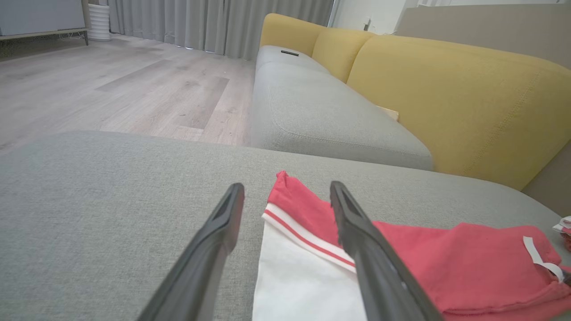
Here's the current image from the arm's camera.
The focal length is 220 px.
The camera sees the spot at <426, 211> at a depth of 313 millimetres.
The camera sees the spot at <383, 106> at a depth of 1077 millimetres.
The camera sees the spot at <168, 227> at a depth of 205 millimetres.
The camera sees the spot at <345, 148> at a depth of 607 millimetres.
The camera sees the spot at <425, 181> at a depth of 415 millimetres.
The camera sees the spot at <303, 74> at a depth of 1140 millimetres.
